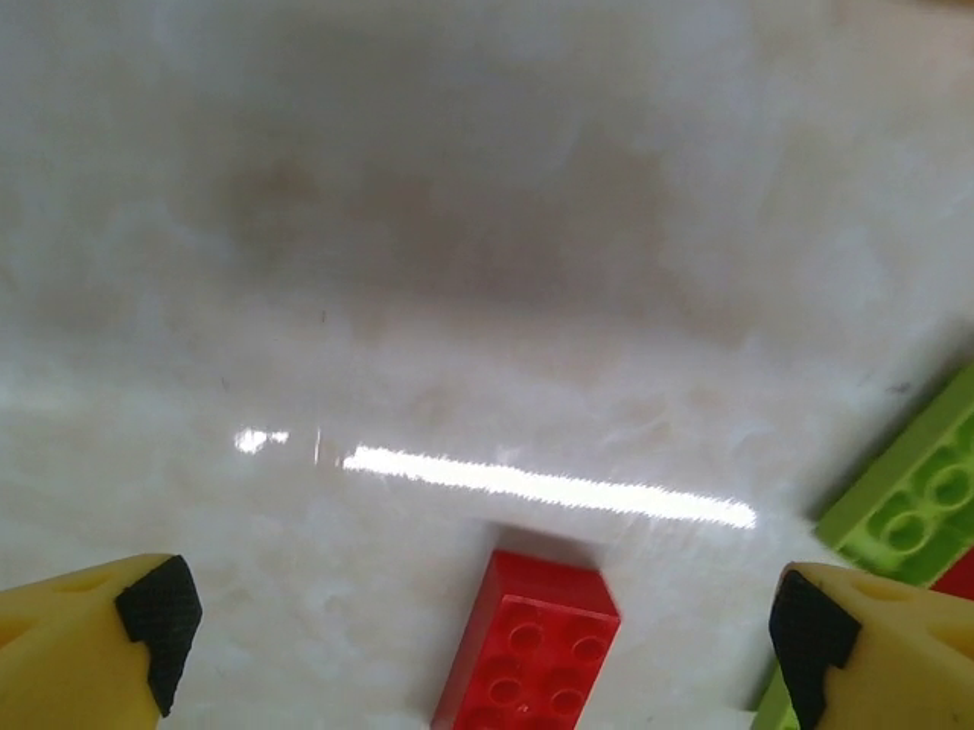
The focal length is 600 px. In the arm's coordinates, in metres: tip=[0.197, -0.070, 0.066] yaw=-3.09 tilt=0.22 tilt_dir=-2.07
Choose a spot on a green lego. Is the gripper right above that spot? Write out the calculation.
Green lego: at (913, 502)
Spot straight below the gripper: (454, 443)
Error right in the image ≈ 0.119 m
Error up in the image ≈ -0.016 m
Image right, in the arm's axes = (cos(yaw), sin(yaw)) = (cos(-3.09), sin(-3.09)) = (-0.999, -0.052)
Image up, in the arm's axes = (-sin(yaw), cos(yaw)) = (0.052, -0.999)
Move = error right × image right + error up × image up = 0.119 × (-0.999, -0.052) + (-0.016) × (0.052, -0.999) = (-0.120, 0.010) m
Target = tip + move = (0.197, -0.070) + (-0.120, 0.010) = (0.077, -0.060) m
Length of the move = √((-0.120)² + 0.010²) = 0.120 m
Lined up (within 0.02 m)? 0.120 ≥ 0.02, so no
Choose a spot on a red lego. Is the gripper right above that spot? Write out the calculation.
Red lego: at (528, 647)
Spot straight below the gripper: (454, 443)
Error right in the image ≈ 0.018 m
Error up in the image ≈ -0.048 m
Image right, in the arm's axes = (cos(yaw), sin(yaw)) = (cos(-3.09), sin(-3.09)) = (-0.999, -0.052)
Image up, in the arm's axes = (-sin(yaw), cos(yaw)) = (0.052, -0.999)
Move = error right × image right + error up × image up = 0.018 × (-0.999, -0.052) + (-0.048) × (0.052, -0.999) = (-0.020, 0.047) m
Target = tip + move = (0.197, -0.070) + (-0.020, 0.047) = (0.177, -0.023) m
Length of the move = √((-0.020)² + 0.047²) = 0.051 m
Lined up (within 0.02 m)? 0.051 ≥ 0.02, so no
